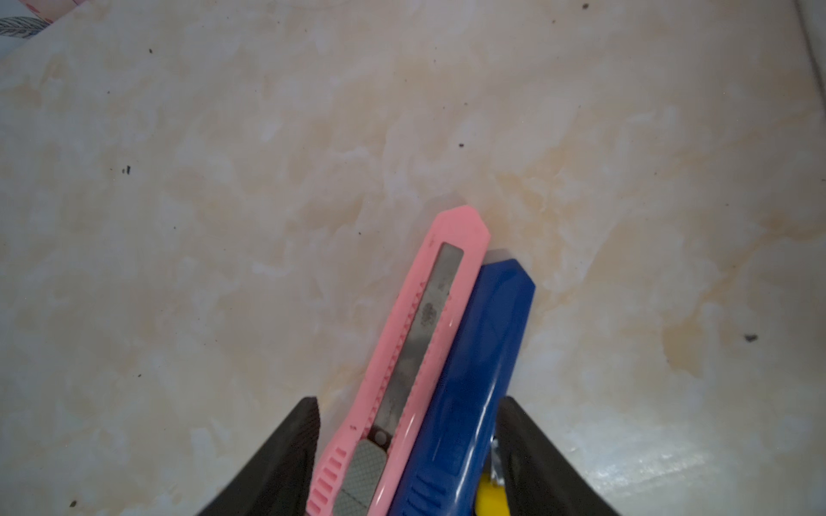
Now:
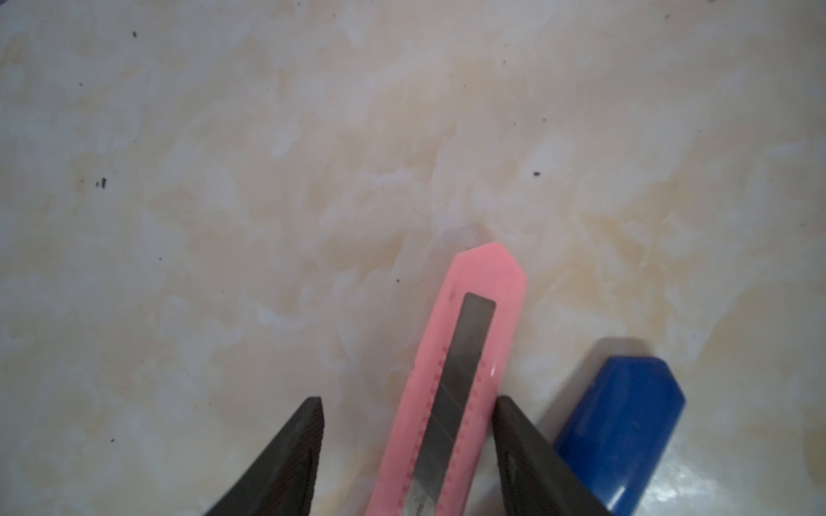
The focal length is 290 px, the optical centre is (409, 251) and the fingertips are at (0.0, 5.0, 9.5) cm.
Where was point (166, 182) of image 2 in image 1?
[178, 166]
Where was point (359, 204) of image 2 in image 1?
[328, 176]
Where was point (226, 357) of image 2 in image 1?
[228, 302]
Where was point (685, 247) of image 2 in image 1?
[572, 195]
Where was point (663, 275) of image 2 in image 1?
[557, 217]
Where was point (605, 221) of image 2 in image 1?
[512, 178]
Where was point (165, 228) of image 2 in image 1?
[178, 203]
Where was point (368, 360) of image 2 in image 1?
[338, 296]
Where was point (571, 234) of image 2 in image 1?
[488, 190]
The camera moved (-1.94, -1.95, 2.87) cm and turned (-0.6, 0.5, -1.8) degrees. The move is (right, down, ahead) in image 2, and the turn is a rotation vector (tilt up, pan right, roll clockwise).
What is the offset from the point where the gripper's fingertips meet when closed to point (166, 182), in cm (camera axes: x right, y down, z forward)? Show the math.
Same point in image 1: (178, 166)
Lens distortion: small, but non-square pixels can throw off triangulation
Estimated depth ≈ 11.7 cm
Right of the camera ≈ -9.8 cm
Down from the camera ≈ -2.6 cm
Offset = (right, down, depth) - fingertips = (-9.8, -2.6, 11.7) - (0.0, 5.0, 9.5) = (-9.8, -7.6, 2.2) cm
Between the fingers? no
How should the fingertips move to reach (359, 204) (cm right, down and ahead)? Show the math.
Same point in image 1: (328, 176)
Lens distortion: small
Without the rotation = (328, 176) rotated by (0.6, -0.5, 1.8) degrees = (327, 170)
Disparity in y = 170 - 204 = -34 px
Pixels from centre = 170 - 251 = -81 px
Depth = (focal length × move down - pixels from centre × move ahead) / disparity = (290 × (-1.95) - (-81) × 2.87) / (-34) = (-565.5 - (-232.47)) / (-34) = -333.03 / (-34) = 9.8 cm
Right of the camera = (x - centre x) × depth / focal length = (359 - 409) × 9.8 / 290 = -1.7 cm
Down from the camera = (y - centre y) × depth / focal length = (204 - 251) × 9.8 / 290 = -1.6 cm
Offset = (right, down, depth) - fingertips = (-1.7, -1.6, 9.8) - (0.0, 5.0, 9.5) = (-1.7, -6.6, 0.3) cm
Between the fingers? no
